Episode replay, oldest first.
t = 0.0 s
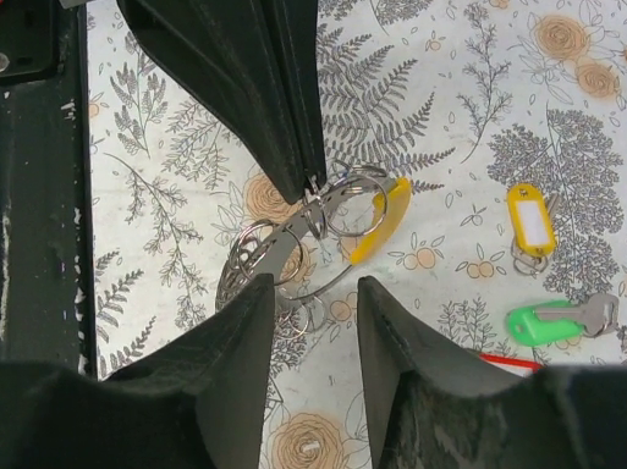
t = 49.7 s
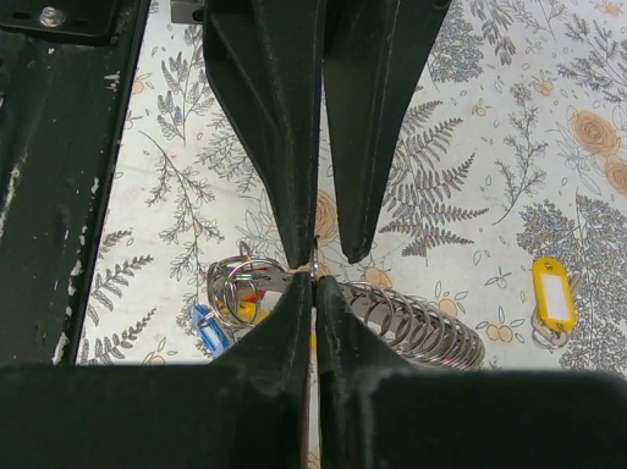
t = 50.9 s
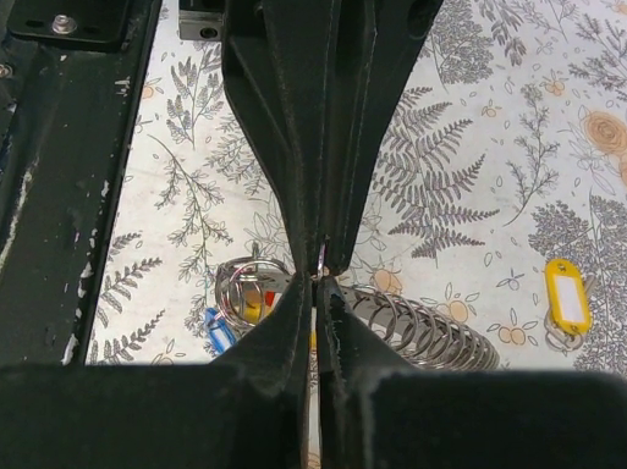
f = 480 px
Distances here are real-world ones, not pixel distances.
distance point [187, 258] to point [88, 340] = 6.3 cm
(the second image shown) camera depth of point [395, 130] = 13.1 cm
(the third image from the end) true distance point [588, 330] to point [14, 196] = 35.1 cm
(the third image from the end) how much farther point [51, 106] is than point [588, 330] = 4.2 cm
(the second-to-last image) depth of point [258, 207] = 28.1 cm
